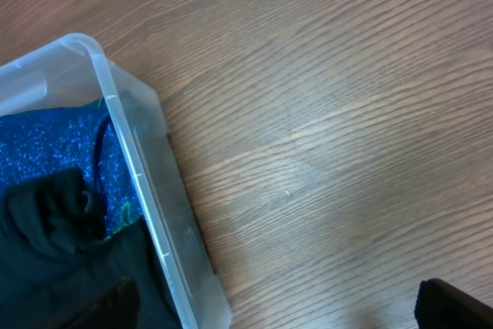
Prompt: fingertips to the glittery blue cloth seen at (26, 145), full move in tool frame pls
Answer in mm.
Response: 271 left, 39 down, 251 forward

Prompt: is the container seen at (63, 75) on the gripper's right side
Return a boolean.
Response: false

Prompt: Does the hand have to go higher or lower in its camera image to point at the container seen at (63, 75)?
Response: up

